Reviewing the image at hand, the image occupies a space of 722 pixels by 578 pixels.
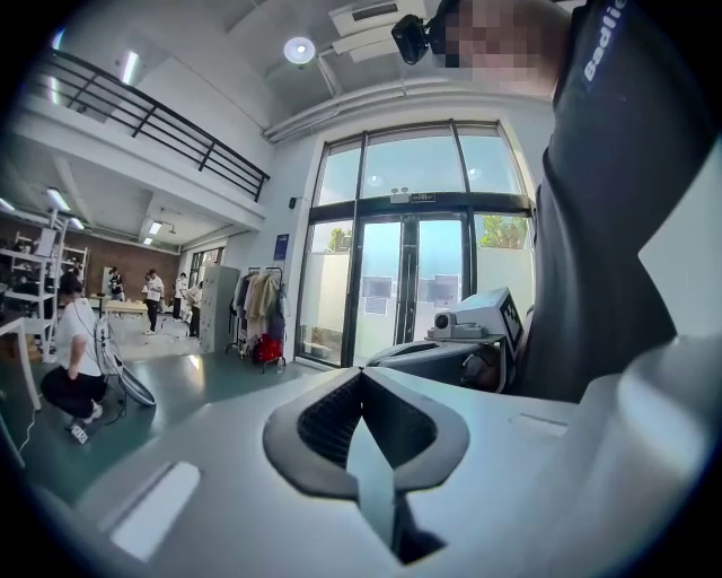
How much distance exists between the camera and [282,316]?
7.462 ft

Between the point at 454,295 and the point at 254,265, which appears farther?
the point at 254,265

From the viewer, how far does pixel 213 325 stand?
2561 millimetres

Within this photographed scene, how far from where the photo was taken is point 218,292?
2.65 m

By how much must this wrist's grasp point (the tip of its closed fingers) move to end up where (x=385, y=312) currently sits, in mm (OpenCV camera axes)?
(334, 321, 2200)

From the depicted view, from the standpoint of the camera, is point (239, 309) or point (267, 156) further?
point (267, 156)

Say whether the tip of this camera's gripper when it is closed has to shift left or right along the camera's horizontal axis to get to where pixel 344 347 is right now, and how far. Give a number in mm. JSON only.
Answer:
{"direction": "left", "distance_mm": 241}

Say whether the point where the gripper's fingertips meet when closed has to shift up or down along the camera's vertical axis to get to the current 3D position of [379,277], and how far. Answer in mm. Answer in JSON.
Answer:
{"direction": "up", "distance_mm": 167}

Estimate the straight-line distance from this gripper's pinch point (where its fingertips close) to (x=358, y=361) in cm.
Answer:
251.7

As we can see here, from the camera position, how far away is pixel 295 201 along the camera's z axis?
8.909 ft

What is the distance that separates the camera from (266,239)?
9.432 feet

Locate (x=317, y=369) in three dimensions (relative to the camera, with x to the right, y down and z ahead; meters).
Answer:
(-0.676, 1.337, 2.469)

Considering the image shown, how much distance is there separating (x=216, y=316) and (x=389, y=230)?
3.43 meters

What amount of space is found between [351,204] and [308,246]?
1.04m

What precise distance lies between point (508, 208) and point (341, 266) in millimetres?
2592

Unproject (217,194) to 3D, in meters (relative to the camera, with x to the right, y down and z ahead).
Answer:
(-2.309, -1.459, 2.055)

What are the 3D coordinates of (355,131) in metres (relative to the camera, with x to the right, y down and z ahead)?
(-0.092, -3.097, 2.724)

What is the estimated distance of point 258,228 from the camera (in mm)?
2959

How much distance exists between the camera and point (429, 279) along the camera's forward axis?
2.15 metres

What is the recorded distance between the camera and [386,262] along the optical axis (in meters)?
2.38

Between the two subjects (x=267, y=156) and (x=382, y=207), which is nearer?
(x=382, y=207)

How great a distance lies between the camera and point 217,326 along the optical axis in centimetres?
258.9

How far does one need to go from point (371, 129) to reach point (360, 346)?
13.011 feet

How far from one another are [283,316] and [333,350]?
3.064ft

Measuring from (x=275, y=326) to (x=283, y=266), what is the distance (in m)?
0.98
